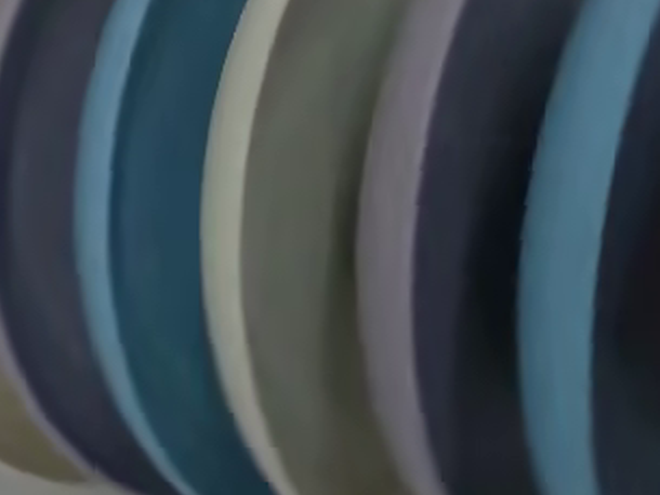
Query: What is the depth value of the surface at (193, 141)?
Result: Looks like 29.3 cm.
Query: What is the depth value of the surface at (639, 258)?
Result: Looks like 23.9 cm.
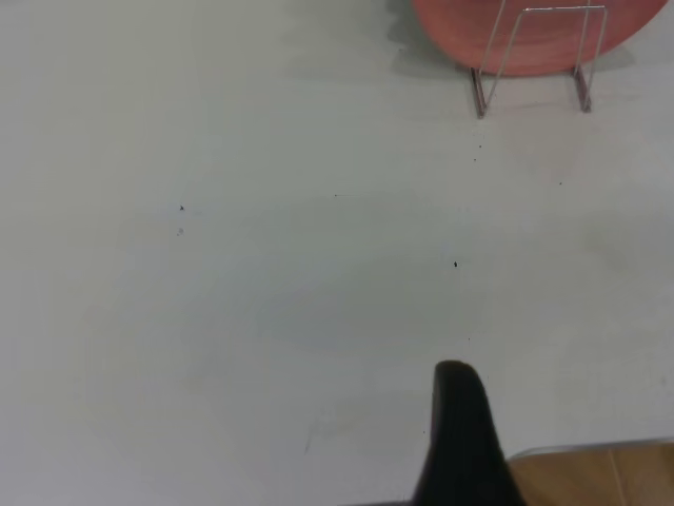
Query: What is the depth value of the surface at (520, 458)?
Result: Looks like 41.0 cm.
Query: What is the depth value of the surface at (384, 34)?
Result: Looks like 58.1 cm.
